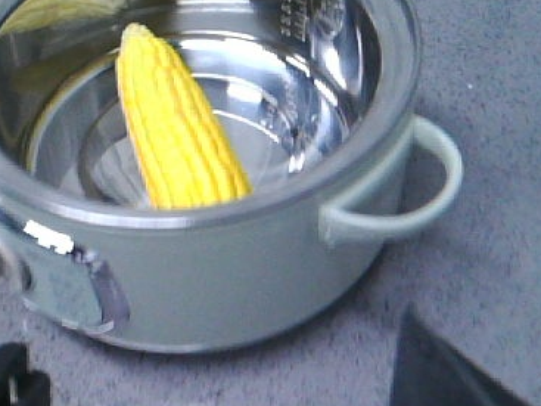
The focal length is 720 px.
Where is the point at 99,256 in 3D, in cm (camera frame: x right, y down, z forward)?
(-7.2, 2.2, 30.1)

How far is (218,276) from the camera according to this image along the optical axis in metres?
0.32

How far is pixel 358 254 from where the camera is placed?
1.216 feet

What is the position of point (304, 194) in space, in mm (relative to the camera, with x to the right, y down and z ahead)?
(14, -4, 297)

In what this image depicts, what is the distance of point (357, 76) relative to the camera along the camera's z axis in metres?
0.40

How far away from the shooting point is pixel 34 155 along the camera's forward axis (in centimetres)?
41.4

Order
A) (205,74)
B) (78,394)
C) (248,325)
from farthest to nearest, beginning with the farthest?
(205,74) > (78,394) > (248,325)

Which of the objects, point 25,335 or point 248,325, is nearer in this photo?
point 248,325

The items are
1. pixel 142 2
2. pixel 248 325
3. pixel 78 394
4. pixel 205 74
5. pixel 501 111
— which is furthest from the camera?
pixel 501 111

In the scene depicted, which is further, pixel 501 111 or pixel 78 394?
pixel 501 111

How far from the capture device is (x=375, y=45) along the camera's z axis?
1.206ft

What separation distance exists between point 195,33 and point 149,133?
11.2 centimetres

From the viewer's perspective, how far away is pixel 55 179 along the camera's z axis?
42.3 cm

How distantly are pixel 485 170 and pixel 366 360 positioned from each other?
159 millimetres

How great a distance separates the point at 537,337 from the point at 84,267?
0.25 metres

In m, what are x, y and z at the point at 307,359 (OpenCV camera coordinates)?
(0.020, 0.085, 0.399)

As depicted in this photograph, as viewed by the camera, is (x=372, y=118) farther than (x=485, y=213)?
No

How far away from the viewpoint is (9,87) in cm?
38.5

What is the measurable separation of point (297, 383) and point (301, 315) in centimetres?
4.3

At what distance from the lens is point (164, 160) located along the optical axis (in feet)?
1.19

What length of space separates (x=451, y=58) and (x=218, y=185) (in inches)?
10.47

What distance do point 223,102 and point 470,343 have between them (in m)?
0.21

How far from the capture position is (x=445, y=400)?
96 mm
